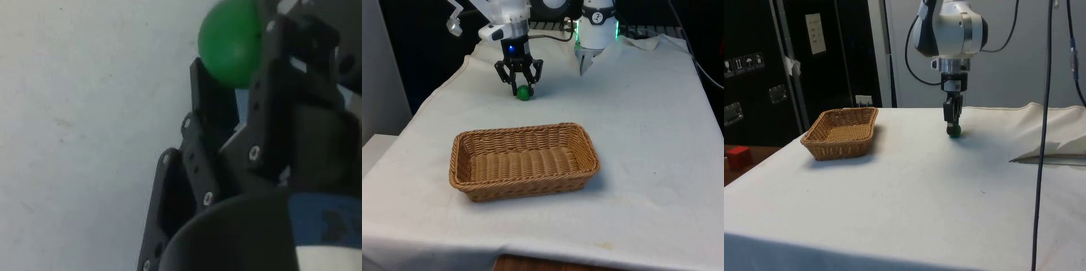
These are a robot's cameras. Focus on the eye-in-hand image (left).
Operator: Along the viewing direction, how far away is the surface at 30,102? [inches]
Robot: Roughly 12.7 inches.
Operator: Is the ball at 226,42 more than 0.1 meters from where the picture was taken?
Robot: Yes.
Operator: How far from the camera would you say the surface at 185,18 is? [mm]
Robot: Its depth is about 269 millimeters.
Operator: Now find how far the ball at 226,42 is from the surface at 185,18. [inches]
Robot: Just about 1.7 inches.
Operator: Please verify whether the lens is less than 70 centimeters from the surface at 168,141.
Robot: Yes.
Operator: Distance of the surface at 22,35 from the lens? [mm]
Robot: Around 285 millimeters.
